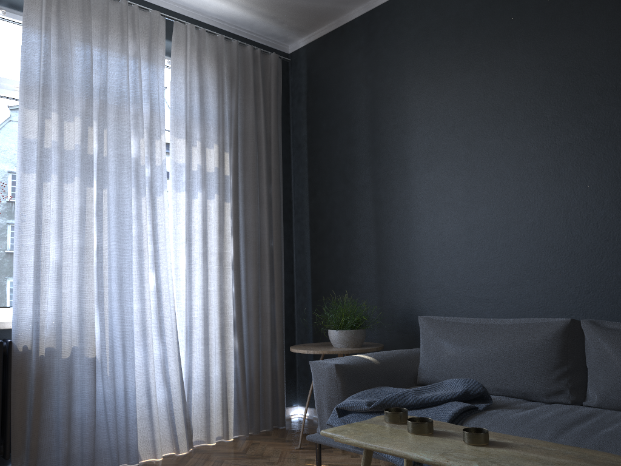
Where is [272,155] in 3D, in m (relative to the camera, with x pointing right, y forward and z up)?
(-0.28, 4.00, 0.64)

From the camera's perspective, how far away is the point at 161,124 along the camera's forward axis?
3444 mm

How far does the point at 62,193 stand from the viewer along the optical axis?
295 cm

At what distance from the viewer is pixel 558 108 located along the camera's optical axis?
9.25ft

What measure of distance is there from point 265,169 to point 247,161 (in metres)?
0.14

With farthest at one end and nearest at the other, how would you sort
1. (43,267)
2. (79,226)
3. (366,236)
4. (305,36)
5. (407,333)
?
(305,36) > (366,236) > (407,333) > (79,226) > (43,267)

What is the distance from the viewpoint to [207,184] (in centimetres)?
359

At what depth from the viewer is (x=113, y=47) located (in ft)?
10.7

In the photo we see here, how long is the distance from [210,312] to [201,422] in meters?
0.70

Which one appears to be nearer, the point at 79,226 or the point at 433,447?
the point at 433,447

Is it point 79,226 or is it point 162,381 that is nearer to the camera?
point 79,226

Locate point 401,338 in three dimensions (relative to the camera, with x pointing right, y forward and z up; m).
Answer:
(0.59, 3.50, -0.63)

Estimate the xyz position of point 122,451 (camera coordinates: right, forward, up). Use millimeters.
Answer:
(-1068, 3060, -1192)

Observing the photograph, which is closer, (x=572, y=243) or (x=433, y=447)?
(x=433, y=447)

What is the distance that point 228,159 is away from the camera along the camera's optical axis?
373 cm

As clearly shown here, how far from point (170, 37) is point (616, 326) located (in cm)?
324

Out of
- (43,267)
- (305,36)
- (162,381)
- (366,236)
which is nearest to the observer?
(43,267)

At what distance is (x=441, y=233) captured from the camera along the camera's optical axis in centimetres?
331

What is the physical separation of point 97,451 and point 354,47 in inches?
124

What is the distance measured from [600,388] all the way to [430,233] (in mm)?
1384

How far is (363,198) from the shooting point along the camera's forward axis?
12.5ft

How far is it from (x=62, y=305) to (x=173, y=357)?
72 centimetres

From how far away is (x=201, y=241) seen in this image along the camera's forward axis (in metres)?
3.56
